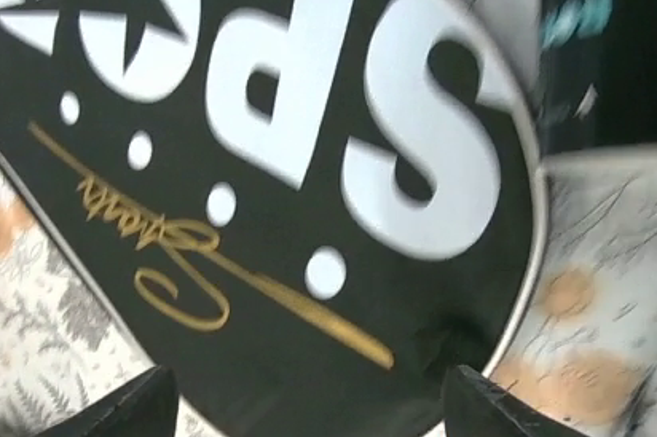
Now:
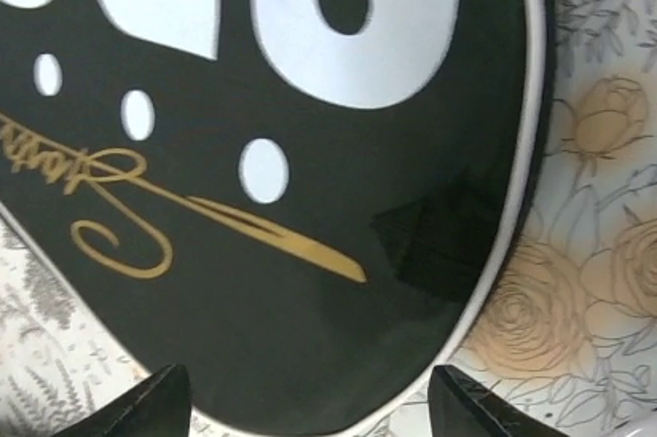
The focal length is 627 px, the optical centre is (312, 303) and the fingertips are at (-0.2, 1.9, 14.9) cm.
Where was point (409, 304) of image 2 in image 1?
[425, 388]
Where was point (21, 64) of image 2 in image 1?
[116, 137]
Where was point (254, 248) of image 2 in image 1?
[304, 326]
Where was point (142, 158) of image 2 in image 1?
[218, 237]
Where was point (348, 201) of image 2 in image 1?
[391, 313]
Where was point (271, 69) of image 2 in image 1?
[348, 205]
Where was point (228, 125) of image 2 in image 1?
[303, 232]
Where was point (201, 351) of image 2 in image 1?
[239, 393]
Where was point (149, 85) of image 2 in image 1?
[237, 185]
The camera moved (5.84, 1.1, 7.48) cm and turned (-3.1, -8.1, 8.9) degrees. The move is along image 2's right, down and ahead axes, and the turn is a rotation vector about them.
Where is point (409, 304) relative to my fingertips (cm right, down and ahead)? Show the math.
In image 1: (425, 388)
Lens distortion: small
Without the rotation = (425, 388) rotated by (3.1, 8.1, -8.9) degrees = (528, 330)
Shift in x = 528 - 409 = 119 px
Pixels from centre = 528 - 312 = 216 px
Depth = (focal length * move right - pixels from centre * move ahead) / shift = (627 * 5.84 - 216 * 7.48) / 119 = (3661.68 - 1615.68) / 119 = 2046 / 119 = 17.2 cm
Right of the camera = (x - centre x) * depth / focal length = (409 - 312) * 17.2 / 627 = 2.7 cm
Down from the camera = (y - centre y) * depth / focal length = (304 - 303) * 17.2 / 627 = 0.0 cm
From the fingertips = (right, down, depth) - fingertips = (2.7, 0.0, 17.2) - (-0.2, 1.9, 14.9) = (2.9, -1.9, 2.3) cm
Is that point where the fingertips would close? no
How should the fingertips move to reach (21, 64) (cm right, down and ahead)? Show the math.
In image 1: (116, 137)
Lens distortion: small
Without the rotation = (116, 137) rotated by (3.1, 8.1, -8.9) degrees = (182, 132)
Shift in x = 182 - 21 = 161 px
Pixels from centre = 182 - 312 = -130 px
Depth = (focal length * move right - pixels from centre * move ahead) / shift = (627 * 5.84 - (-130) * 7.48) / 161 = (3661.68 - (-972.4)) / 161 = 4634.08 / 161 = 28.8 cm
Right of the camera ≈ -13.5 cm
Down from the camera ≈ -11.1 cm
From the fingertips = (right, down, depth) - fingertips = (-13.5, -11.1, 28.8) - (-0.2, 1.9, 14.9) = (-13.3, -13.0, 13.9) cm
Is that point where the fingertips would close? no
